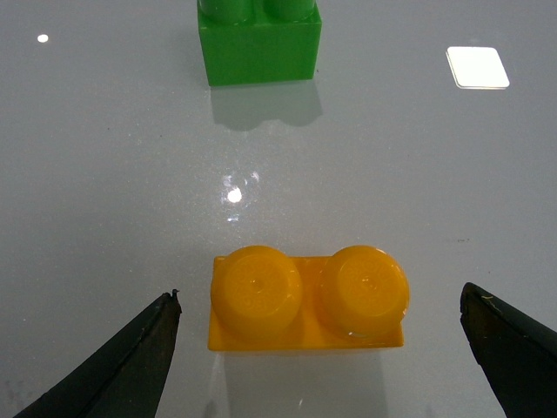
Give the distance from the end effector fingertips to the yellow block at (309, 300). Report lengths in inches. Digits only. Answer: 0.3
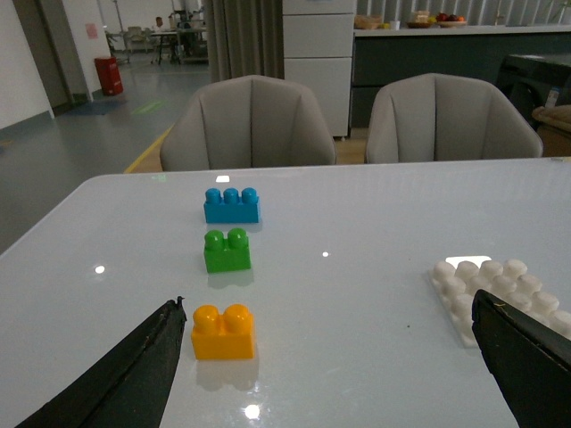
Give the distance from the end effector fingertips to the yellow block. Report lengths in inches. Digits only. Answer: 11.5
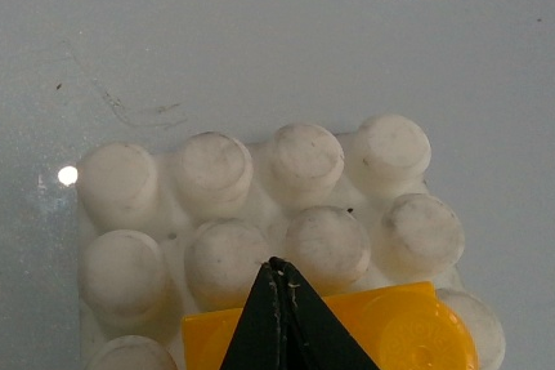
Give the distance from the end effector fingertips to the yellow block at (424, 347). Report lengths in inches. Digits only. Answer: 1.3
